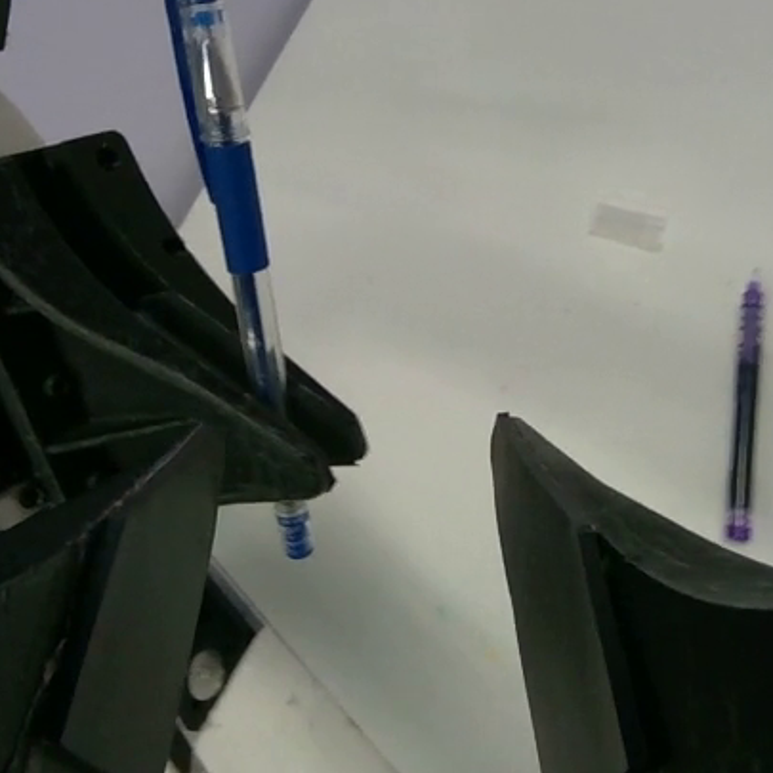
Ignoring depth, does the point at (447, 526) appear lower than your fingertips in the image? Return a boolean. true
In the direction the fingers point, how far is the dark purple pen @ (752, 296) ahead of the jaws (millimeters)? 148
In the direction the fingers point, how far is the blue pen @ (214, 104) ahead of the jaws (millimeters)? 53
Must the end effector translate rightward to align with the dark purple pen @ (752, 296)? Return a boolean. true
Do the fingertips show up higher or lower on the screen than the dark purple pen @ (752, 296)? lower
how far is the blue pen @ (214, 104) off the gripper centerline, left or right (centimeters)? left 2.8
